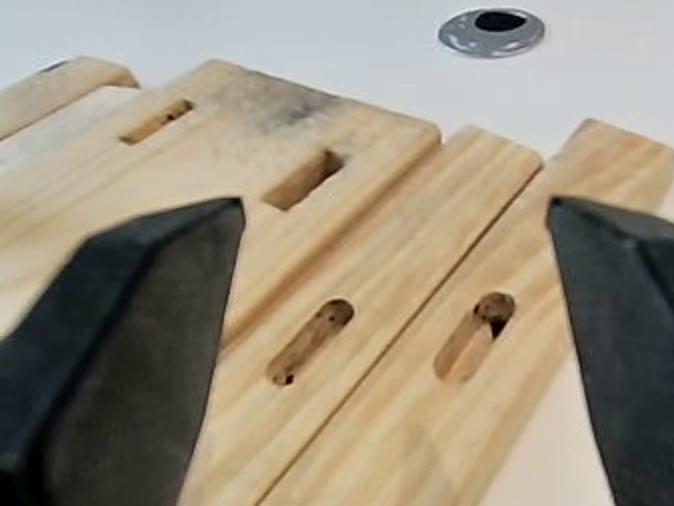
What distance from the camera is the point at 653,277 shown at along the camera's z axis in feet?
0.221

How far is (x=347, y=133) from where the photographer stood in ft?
0.740

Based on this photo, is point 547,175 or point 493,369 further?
point 547,175

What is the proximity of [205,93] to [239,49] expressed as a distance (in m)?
0.098

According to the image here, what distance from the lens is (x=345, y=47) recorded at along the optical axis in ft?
1.097

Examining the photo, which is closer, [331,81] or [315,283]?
[315,283]

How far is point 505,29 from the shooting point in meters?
0.315

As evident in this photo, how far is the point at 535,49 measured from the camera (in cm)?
30.1

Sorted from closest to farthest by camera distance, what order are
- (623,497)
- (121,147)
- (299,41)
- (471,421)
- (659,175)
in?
(623,497)
(471,421)
(659,175)
(121,147)
(299,41)

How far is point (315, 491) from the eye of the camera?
0.137 m

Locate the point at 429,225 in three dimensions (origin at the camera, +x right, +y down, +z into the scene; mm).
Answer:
(29, -9, 188)

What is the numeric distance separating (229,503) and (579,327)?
0.087 meters

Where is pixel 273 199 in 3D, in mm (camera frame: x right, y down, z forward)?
(-22, -19, 209)

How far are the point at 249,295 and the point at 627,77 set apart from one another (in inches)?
8.10

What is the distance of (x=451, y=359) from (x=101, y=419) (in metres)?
0.106

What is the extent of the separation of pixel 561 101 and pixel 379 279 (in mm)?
145

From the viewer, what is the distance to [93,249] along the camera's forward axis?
76 mm

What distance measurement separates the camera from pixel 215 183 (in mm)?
217

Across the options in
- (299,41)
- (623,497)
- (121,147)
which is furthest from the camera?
(299,41)

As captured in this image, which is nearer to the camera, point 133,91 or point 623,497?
point 623,497

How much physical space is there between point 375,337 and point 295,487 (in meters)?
0.042

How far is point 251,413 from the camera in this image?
0.152 metres

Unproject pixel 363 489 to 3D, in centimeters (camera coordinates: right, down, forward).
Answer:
(0.6, 5.0, 13.6)
